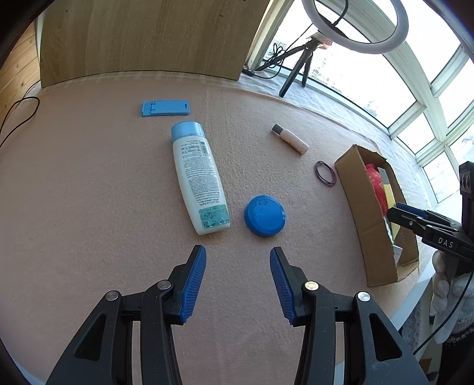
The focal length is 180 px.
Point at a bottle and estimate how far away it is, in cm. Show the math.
Position in the image: (199, 177)
Edge pixels: (179, 182), (218, 171)
Size in the image = √((218 - 179)² + (182 - 171)²) = 41 px
True size ≈ 4.5 cm
Depth = focal length · true size / size in the image = 180 · 4.5 / 41 = 19.8 cm
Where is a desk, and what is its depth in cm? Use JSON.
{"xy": [88, 207], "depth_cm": 15.3}
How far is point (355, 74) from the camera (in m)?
0.473
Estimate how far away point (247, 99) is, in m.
0.330
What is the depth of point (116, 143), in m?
0.197
